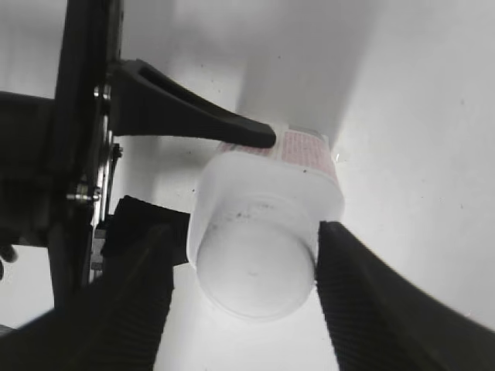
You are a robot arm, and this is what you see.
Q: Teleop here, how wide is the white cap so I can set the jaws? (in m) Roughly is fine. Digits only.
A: 0.04
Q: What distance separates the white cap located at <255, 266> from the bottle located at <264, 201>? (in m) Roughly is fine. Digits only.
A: 0.02
